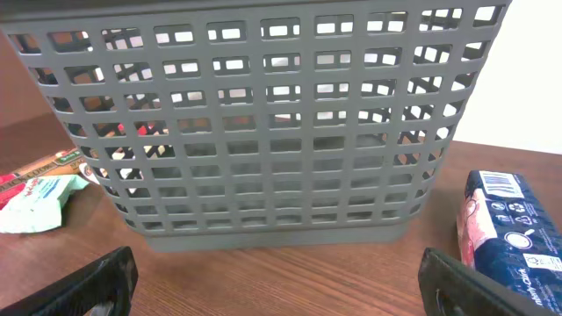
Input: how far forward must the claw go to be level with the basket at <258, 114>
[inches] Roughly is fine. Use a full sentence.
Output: Along the tool axis, the basket at <258, 114> sits beyond the tool tip by 5 in.
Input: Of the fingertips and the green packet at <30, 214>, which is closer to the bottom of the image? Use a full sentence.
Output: The fingertips are closer to the bottom edge than the green packet at <30, 214>.
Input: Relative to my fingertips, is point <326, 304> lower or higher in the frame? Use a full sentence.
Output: Point <326, 304> is lower in the frame.
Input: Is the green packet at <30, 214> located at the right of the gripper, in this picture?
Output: no
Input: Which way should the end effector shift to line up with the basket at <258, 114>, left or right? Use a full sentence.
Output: The side of the gripper that the basket at <258, 114> is on is the left.
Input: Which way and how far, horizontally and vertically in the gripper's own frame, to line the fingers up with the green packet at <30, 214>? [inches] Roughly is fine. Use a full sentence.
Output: The alignment correction needed for the green packet at <30, 214> in the gripper's own frame is 13 in to the left and 6 in down.
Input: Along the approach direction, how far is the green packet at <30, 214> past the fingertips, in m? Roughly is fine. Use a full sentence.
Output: The forward offset of the green packet at <30, 214> from the gripper's fingertips along the gripper's pointing direction is 0.23 m.
